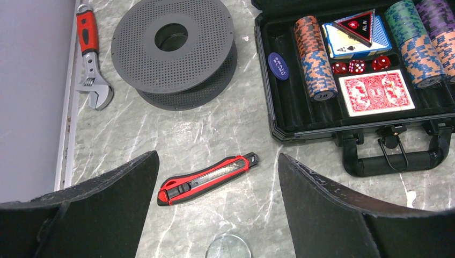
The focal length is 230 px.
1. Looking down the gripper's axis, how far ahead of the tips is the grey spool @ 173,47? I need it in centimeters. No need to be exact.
27
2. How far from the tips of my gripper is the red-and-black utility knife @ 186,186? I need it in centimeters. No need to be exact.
20
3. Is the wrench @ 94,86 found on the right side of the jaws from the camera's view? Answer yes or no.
no
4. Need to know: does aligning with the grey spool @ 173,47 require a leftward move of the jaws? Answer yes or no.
yes
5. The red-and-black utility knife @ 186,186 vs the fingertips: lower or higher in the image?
lower
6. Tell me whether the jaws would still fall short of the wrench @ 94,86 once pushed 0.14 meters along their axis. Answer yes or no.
yes
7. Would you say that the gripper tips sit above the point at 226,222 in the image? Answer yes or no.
yes
